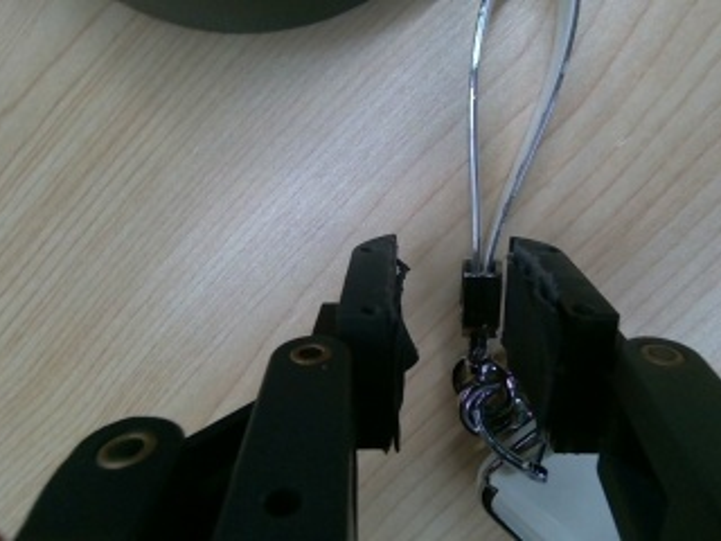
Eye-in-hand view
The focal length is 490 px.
What's the camera depth reading for the small black crimp at (478, 298) in inches? Number only. If it isn't there, say "missing".
Answer:
3.9
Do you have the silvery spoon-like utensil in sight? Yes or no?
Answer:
No.
